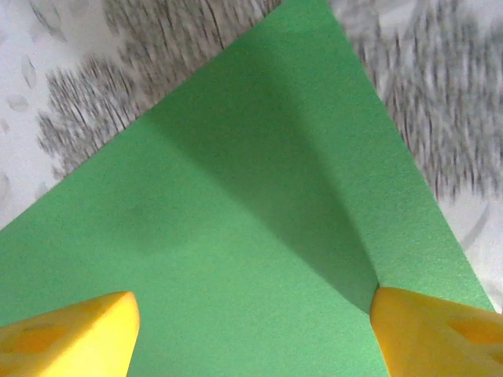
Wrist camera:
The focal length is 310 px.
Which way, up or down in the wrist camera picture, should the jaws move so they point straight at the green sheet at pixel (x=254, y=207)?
up

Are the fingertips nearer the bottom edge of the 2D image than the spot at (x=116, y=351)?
no

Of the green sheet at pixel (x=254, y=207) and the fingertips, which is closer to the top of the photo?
the green sheet at pixel (x=254, y=207)

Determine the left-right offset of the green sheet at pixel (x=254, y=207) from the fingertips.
left: 0.1 centimetres

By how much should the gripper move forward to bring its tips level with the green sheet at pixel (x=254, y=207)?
1.1 centimetres

